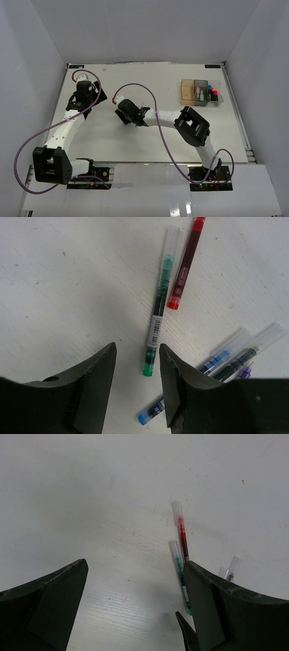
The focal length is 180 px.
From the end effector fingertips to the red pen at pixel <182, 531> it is 19.5 cm.
